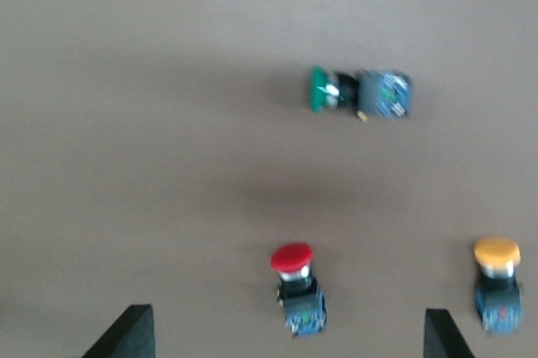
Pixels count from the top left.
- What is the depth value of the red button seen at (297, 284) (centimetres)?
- 40.6 centimetres
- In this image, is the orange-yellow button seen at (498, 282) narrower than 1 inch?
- No
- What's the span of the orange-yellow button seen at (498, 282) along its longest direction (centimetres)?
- 8.7 centimetres
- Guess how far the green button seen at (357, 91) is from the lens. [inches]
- 14.6 inches
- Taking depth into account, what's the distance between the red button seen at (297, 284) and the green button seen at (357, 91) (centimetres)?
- 17.6 centimetres
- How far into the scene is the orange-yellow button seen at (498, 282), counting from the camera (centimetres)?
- 41.6 centimetres
